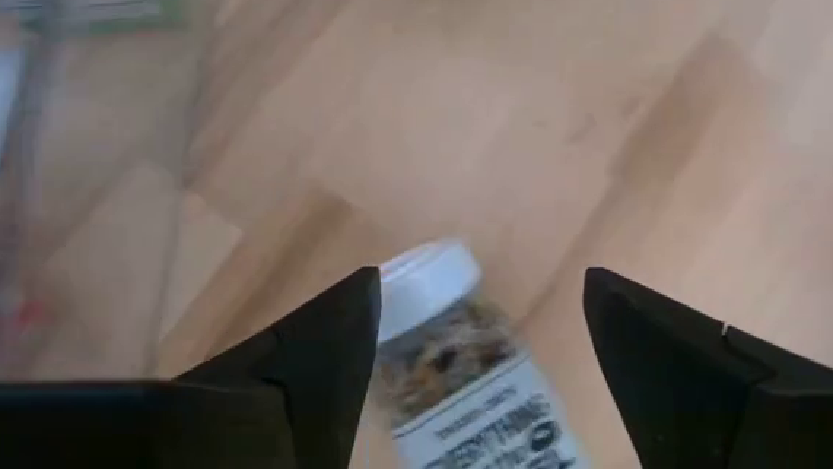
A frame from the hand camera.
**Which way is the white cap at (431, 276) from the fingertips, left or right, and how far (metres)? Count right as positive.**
-0.013

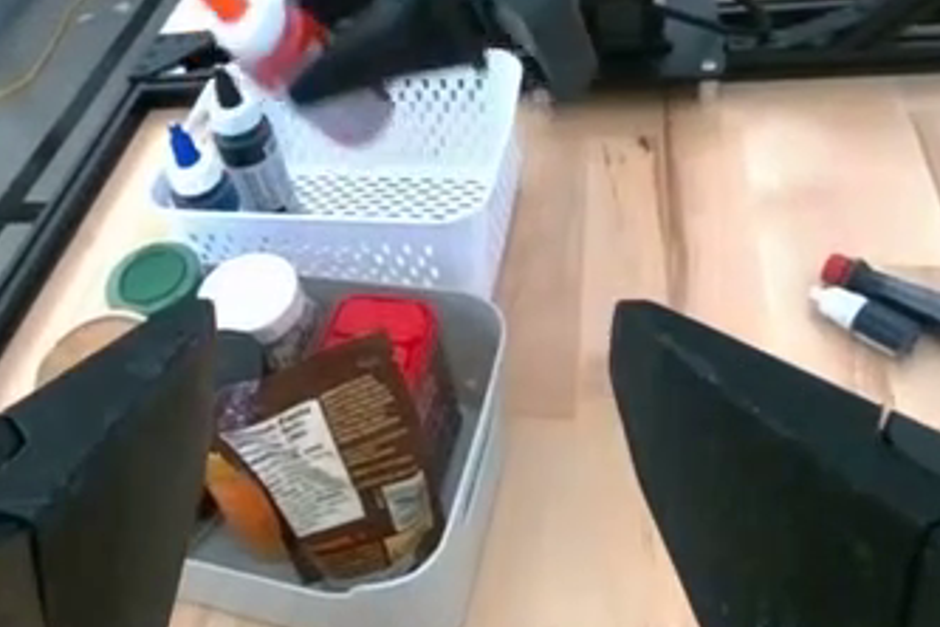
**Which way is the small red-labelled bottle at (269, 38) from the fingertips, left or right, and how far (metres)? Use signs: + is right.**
-0.038

